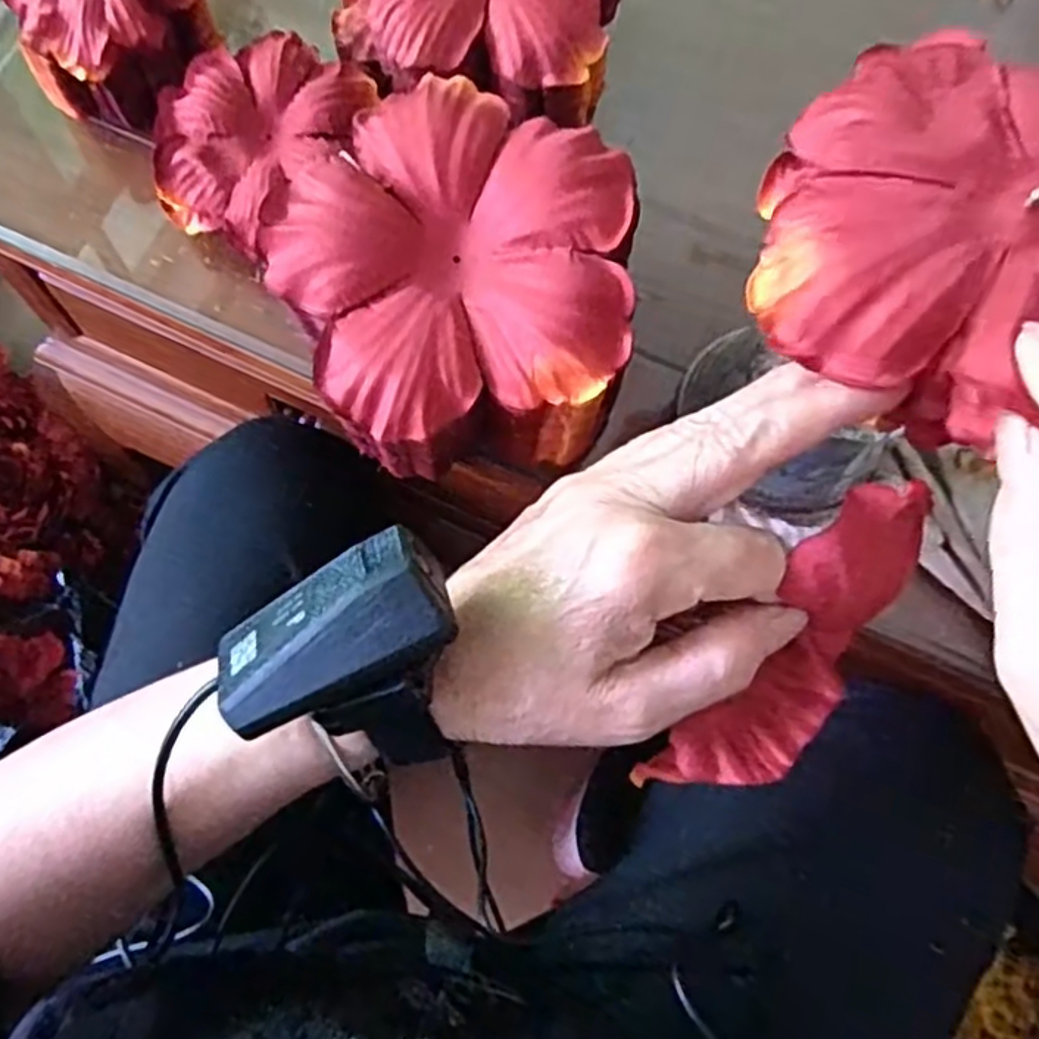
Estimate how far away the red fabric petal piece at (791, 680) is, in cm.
25.7
